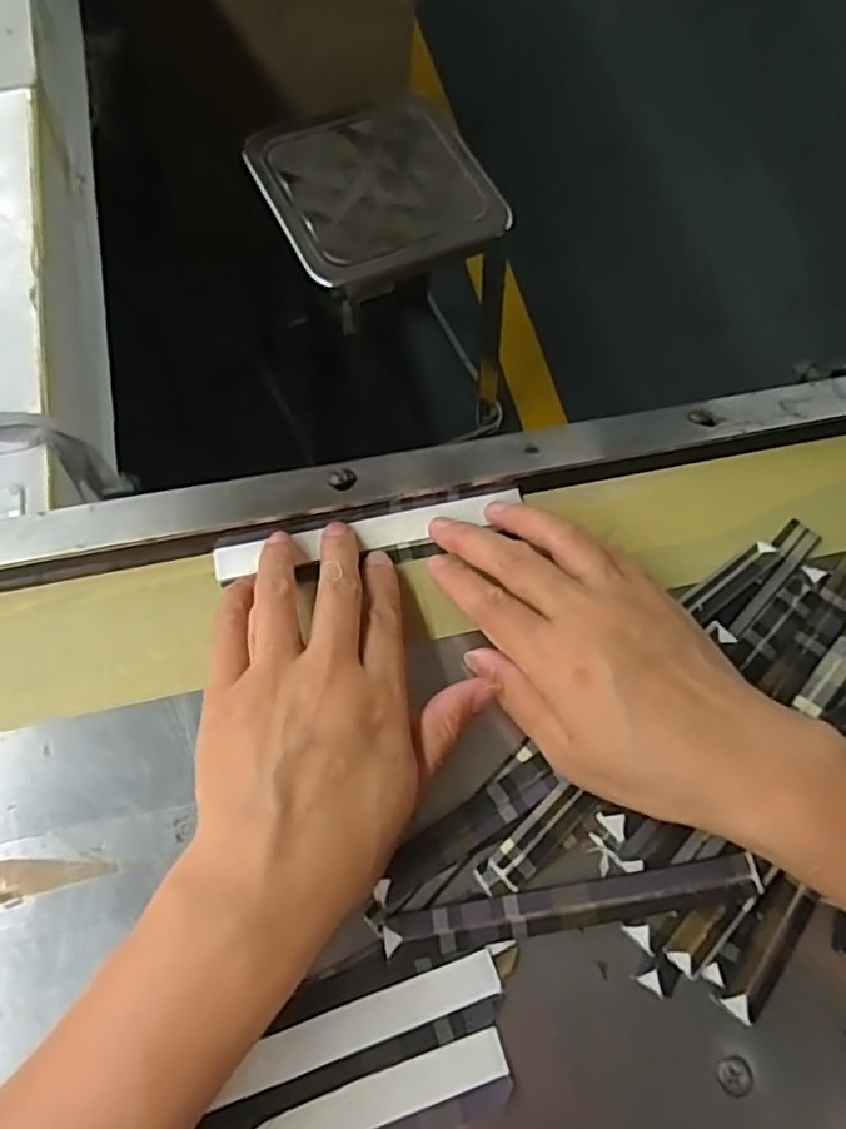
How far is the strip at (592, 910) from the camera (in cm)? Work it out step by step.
Endpoints: (384, 936), (756, 870)
Physical span ≈ 14.3 cm
Span in pixels = √((756 − 384)² + (936 − 870)²) = 378 px
Focal length ≈ 740 px
Distance from the camera = focal length × physical span / span in pixels = 740 × 14.3 / 378 = 28.0 cm
